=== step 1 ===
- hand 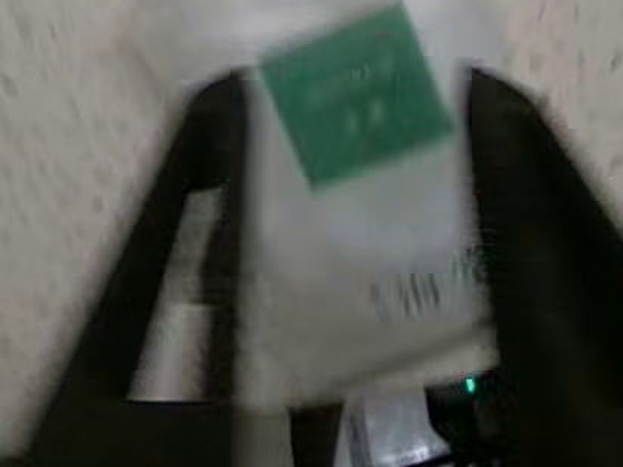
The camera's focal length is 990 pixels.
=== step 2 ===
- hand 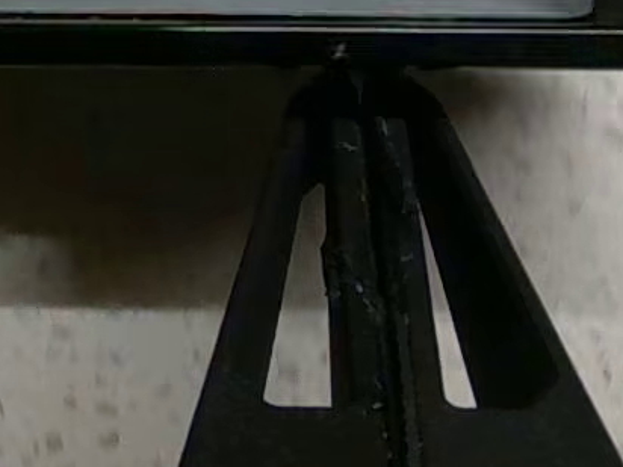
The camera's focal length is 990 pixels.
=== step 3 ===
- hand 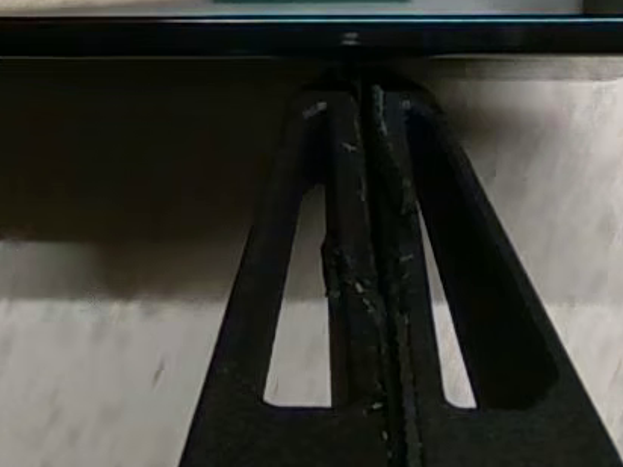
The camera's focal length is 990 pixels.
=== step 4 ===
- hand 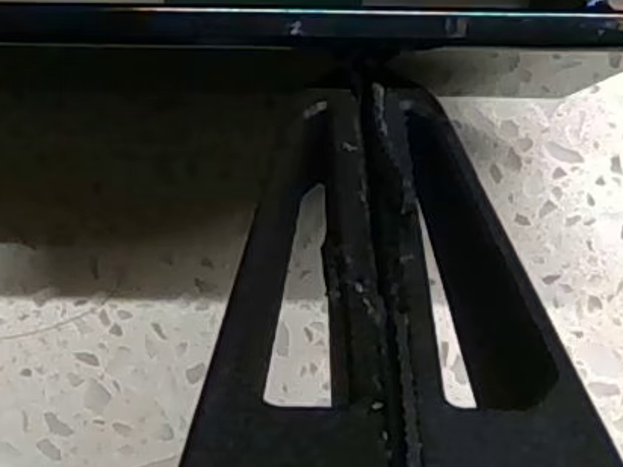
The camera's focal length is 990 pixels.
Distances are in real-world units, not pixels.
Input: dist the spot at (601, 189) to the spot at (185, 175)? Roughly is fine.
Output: around 69 millimetres
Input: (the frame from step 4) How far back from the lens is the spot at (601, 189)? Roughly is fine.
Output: around 166 millimetres
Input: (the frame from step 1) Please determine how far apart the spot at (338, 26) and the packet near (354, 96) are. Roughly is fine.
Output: around 13 millimetres
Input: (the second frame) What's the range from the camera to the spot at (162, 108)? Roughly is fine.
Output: around 156 millimetres
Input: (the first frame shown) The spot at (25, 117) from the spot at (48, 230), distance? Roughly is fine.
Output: around 25 millimetres
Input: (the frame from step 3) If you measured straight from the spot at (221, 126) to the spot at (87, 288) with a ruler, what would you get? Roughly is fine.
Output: around 36 millimetres
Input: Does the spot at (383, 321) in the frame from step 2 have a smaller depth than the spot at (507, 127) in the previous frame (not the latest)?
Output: yes
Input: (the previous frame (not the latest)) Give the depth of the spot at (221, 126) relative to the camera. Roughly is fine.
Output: around 163 millimetres
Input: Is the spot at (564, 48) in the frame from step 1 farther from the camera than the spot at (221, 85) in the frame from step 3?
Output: yes
